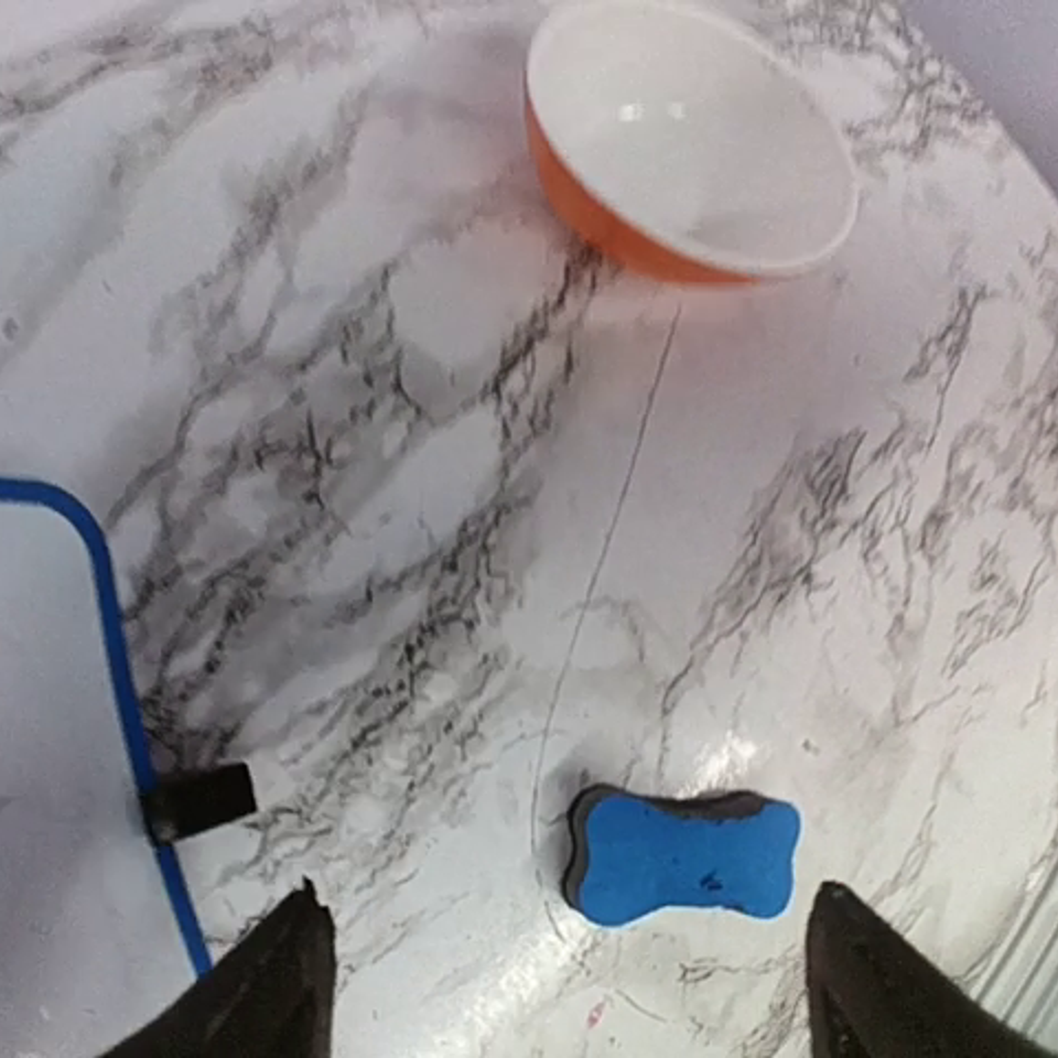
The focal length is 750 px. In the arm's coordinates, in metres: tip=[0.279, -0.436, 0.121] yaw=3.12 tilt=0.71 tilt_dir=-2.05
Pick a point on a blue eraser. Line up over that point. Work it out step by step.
Blue eraser: pixel (649, 854)
Where the gripper would land: (431, 813)
Offset right in the picture ~ 0.056 m
Offset up in the picture ~ -0.012 m
Picture right, in the arm's axes = (cos(yaw), sin(yaw)) = (cos(3.12), sin(3.12)) = (-1.000, 0.022)
Picture up, in the arm's axes = (-sin(yaw), cos(yaw)) = (-0.022, -1.000)
Move = offset right * picture right + offset up * picture up = 0.056 * (-1.000, 0.022) + (-0.012) * (-0.022, -1.000) = (-0.056, 0.013) m
Goal = tip + move = (0.279, -0.436) + (-0.056, 0.013) = (0.223, -0.423) m
Distance to move = sqrt((-0.056)**2 + 0.013**2) = 0.057 m
Lined up to begin with (within 0.02 m)? 0.057 >= 0.02, so no
